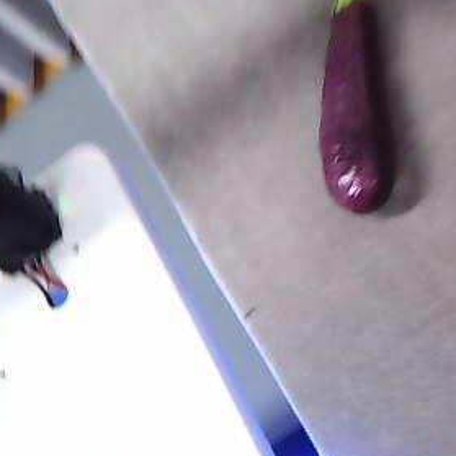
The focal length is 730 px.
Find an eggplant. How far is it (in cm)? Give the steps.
Pixel: (357, 174)
Edge pixels: (322, 93), (378, 87)
Size in the image = √((378 - 322)² + (93 - 87)²) = 56 px
Actual size ≈ 3.4 cm
Depth = focal length × actual size / size in the image = 730 × 3.4 / 56 = 44.3 cm
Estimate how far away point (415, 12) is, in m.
0.48
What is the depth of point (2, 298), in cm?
55.7
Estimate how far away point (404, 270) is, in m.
0.42
